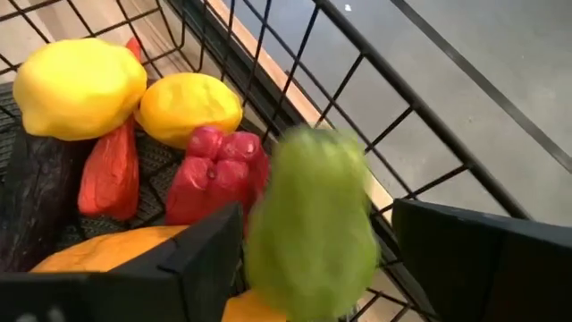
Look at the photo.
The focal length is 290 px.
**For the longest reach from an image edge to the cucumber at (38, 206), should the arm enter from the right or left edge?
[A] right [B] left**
[A] right

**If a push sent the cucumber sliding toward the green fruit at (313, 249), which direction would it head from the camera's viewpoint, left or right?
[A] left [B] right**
[B] right

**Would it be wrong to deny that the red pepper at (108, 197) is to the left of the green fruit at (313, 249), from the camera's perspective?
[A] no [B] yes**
[B] yes

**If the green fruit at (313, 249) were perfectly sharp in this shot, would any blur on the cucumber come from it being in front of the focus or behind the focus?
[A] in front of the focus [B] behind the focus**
[B] behind the focus

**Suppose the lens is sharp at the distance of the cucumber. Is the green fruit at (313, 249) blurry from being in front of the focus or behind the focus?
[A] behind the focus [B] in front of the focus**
[B] in front of the focus

